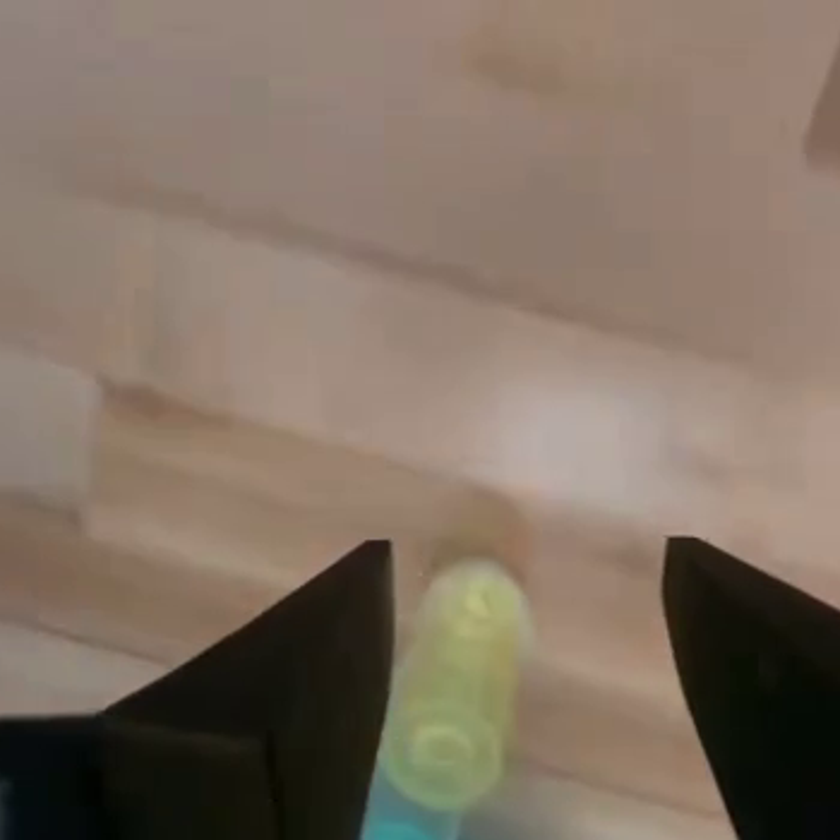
What's the straight-line gap from fingertip to the pale yellow-green pill bottle? Tell me briefly.
45 millimeters.
